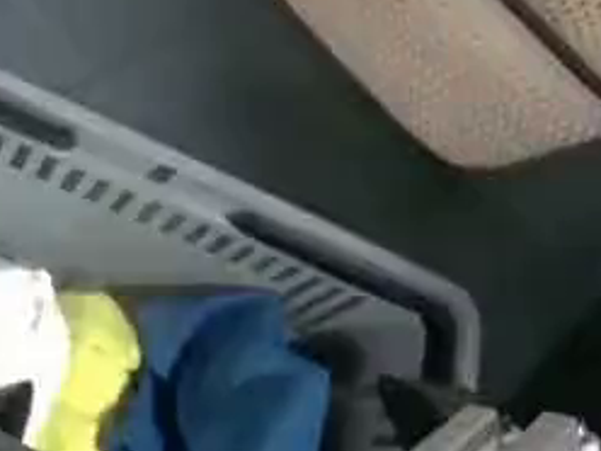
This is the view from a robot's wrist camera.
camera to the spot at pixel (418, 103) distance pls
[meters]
Approximately 0.750 m.
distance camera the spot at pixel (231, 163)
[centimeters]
Approximately 70.9 cm.
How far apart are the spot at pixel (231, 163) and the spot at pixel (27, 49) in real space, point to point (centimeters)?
Approximately 20.1 cm.
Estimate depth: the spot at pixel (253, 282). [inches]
Approximately 19.4 in.
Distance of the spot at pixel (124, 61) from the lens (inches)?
Approximately 27.0 in.
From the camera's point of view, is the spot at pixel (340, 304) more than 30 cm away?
Yep.
